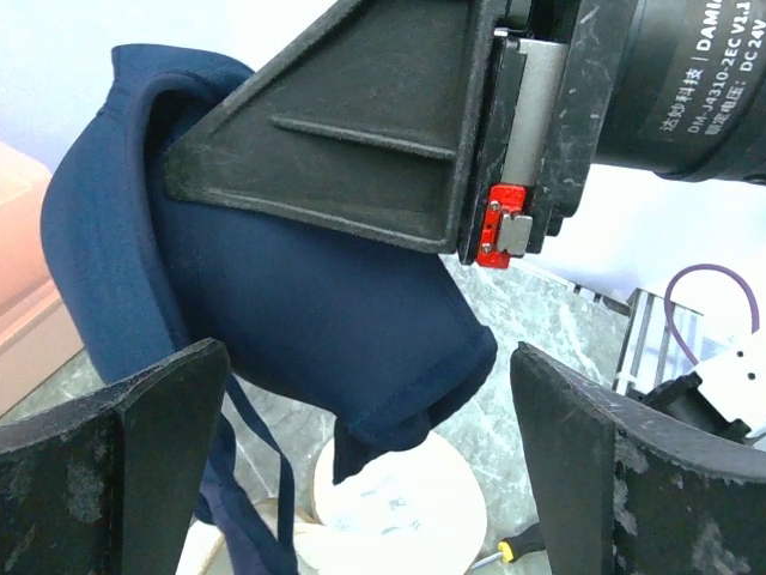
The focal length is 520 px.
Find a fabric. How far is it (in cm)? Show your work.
Location: (338, 314)
Edges: (84, 132), (403, 449)
Apparent span = √((403 - 84)² + (449 - 132)²) = 450 px
Actual span ≈ 13.1 cm
Distance from the camera = focal length · actual span / apparent span = 520 · 13.1 / 450 = 15.1 cm
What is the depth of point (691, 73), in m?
0.11
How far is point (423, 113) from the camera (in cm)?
12.3
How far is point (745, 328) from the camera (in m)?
0.70
